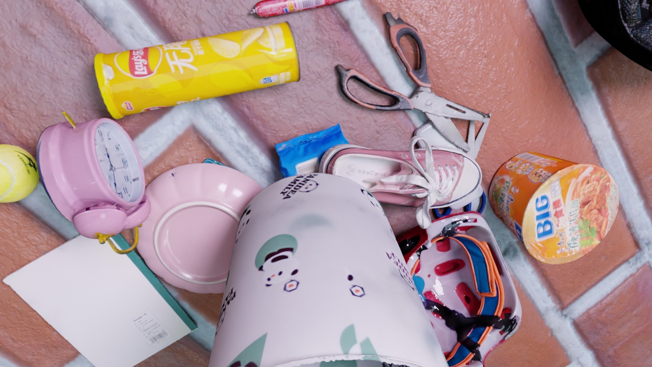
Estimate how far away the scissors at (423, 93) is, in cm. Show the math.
Opposite edges: (385, 18), (490, 116)
Actual span across the view ≈ 18.9 cm
Span in pixels = √((490 − 385)² + (116 − 18)²) = 144 px
Focal length ≈ 470 px
Distance from the camera = focal length × actual span / span in pixels = 470 × 18.9 / 144 = 61.7 cm
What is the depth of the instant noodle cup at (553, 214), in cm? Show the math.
Opposite edges: (489, 204), (618, 204)
Actual span across the view ≈ 18.9 cm
Span in pixels = 618 − 489 = 129 px
Distance from the camera = focal length × actual span / span in pixels = 470 × 18.9 / 129 = 68.9 cm
